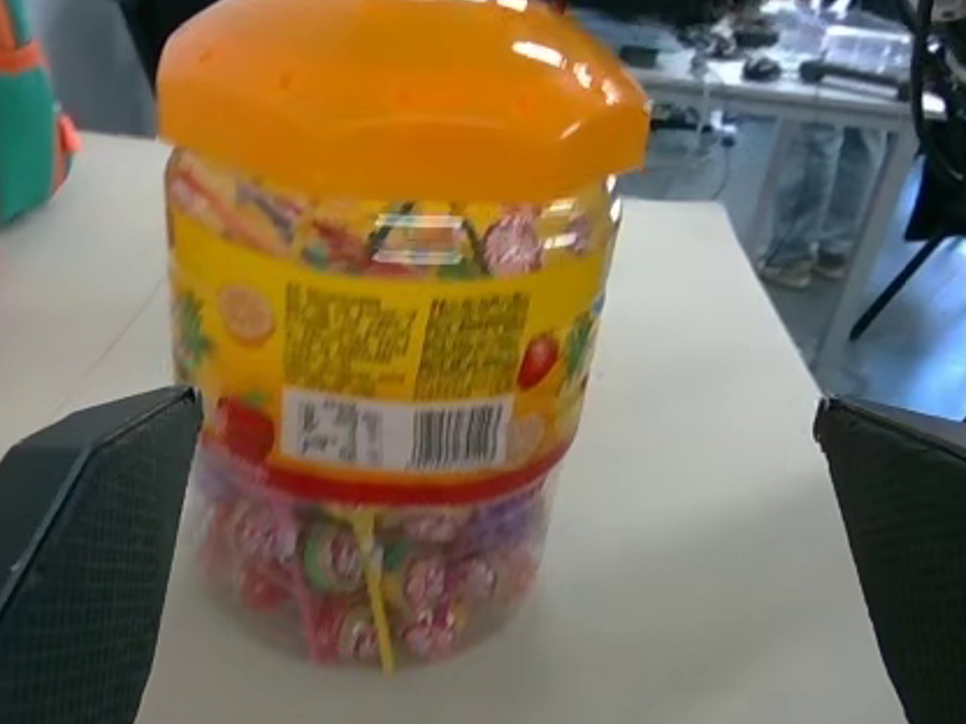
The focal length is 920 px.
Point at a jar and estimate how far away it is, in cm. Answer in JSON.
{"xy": [386, 312], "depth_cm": 23.1}
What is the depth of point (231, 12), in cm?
24.8
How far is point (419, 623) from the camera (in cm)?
29.6
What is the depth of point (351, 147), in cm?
21.5
